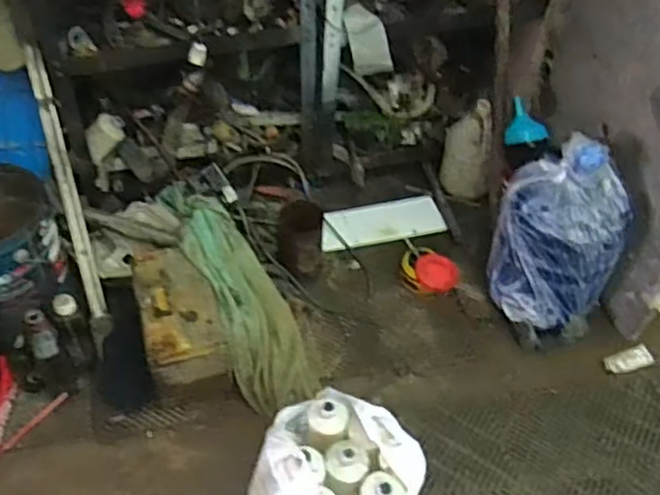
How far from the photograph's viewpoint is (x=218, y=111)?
1851 millimetres

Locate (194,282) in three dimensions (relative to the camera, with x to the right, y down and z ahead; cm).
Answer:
(-30.8, 7.8, 150.5)

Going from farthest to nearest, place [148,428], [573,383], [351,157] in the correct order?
[351,157]
[573,383]
[148,428]

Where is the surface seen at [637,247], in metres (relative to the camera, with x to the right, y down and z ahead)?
(0.692, -0.005, 1.590)

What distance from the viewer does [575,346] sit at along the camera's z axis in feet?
5.49

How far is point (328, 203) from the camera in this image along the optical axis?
1.90m

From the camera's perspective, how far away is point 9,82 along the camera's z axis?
157.9 cm

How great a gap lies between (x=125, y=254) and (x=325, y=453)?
2.340ft

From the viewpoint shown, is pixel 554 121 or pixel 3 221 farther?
pixel 554 121

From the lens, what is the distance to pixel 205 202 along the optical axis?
66.86 inches

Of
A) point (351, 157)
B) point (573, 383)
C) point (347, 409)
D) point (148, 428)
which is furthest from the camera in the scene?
point (351, 157)

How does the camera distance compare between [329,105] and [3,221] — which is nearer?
[3,221]

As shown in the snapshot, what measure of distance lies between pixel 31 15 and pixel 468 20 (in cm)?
110.4

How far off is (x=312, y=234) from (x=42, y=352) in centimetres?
69.5

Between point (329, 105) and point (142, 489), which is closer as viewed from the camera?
point (142, 489)

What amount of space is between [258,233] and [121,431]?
0.59m

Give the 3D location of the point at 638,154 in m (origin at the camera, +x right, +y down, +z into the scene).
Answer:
(0.678, -0.207, 1.536)

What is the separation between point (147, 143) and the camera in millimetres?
1798

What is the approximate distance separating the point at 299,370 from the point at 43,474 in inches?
23.65

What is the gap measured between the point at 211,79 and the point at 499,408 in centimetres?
112.0

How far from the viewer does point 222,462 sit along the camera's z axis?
1434 mm

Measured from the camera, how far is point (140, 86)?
5.703ft

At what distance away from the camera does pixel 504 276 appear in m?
1.63
